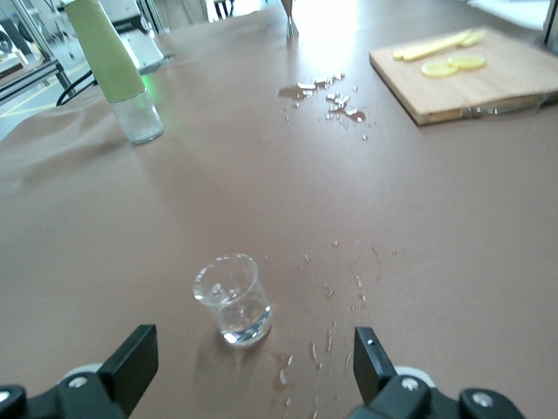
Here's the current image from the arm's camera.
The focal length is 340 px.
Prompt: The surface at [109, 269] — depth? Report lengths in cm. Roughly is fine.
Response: 37 cm

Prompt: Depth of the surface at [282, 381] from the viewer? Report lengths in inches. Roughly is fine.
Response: 9 in

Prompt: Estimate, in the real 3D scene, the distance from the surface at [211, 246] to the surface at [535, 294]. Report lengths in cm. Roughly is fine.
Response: 29 cm

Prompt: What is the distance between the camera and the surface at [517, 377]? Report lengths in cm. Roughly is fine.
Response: 21 cm

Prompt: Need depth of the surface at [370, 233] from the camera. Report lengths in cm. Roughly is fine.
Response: 33 cm

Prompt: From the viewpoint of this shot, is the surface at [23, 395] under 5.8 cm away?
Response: Nope

